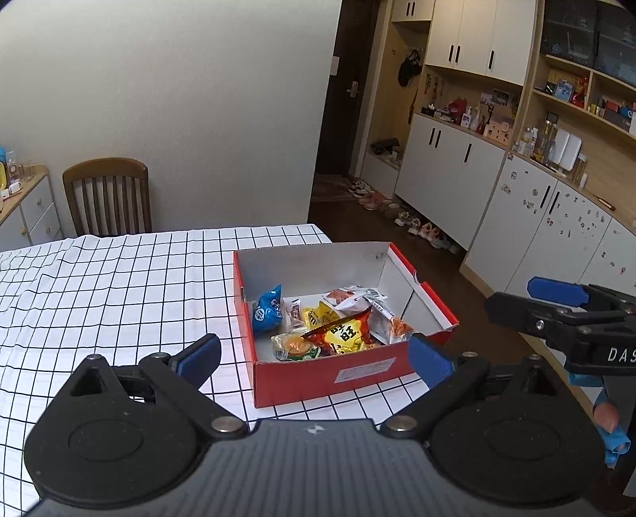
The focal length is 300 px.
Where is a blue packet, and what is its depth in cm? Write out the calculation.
Pixel: (267, 310)
Endpoints: (266, 292), (267, 332)
Apparent size = √((267 − 266)² + (332 − 292)²) = 40 px
True size ≈ 6.3 cm
Depth = focal length × true size / apparent size = 300 × 6.3 / 40 = 47.2 cm
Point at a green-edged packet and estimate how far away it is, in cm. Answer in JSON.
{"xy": [294, 346], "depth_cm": 41.3}
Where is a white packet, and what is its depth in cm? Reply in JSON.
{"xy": [358, 300], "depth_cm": 43.0}
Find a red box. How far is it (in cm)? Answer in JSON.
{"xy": [318, 382], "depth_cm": 34.8}
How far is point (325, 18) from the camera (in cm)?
97.3
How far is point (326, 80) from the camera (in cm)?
117.3
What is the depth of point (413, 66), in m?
2.441
